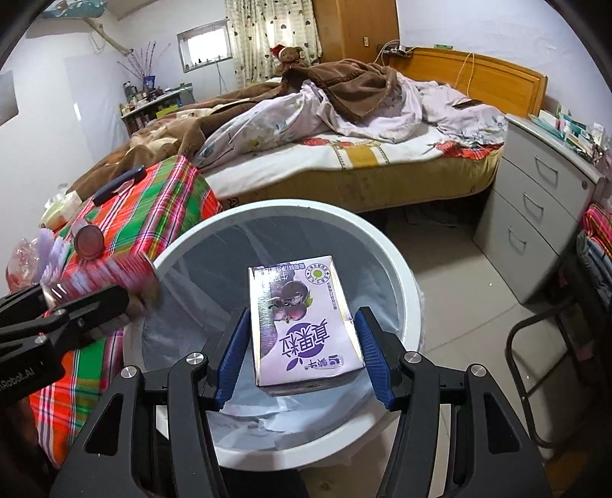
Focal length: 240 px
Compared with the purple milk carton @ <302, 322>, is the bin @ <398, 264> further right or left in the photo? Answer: Right.
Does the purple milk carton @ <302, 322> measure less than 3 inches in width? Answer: Yes.
